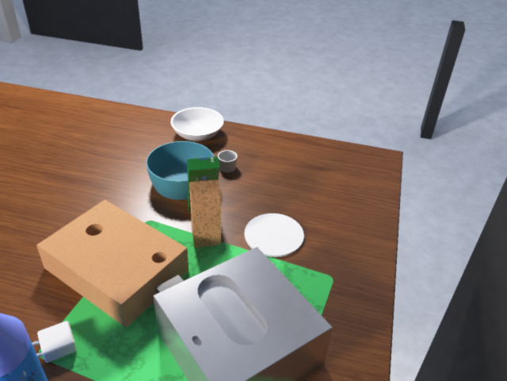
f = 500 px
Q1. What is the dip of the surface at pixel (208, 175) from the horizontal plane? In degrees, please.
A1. 64

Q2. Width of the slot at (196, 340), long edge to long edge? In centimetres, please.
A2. 0.8

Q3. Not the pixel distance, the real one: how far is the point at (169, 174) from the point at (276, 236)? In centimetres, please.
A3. 25.3

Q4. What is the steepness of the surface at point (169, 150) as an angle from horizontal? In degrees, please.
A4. 84

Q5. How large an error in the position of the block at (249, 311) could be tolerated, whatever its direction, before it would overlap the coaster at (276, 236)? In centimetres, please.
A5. 5.9

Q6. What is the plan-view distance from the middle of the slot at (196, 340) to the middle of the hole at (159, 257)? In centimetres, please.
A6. 16.9

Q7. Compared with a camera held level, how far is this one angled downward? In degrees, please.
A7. 40

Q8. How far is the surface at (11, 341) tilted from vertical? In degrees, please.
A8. 30

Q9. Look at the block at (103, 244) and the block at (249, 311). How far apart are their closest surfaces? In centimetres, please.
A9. 4.1

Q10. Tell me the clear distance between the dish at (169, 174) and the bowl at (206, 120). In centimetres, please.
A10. 4.9

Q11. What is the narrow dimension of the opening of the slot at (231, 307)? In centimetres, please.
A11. 5.0

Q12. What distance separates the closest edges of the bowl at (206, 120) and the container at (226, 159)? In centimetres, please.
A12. 5.9

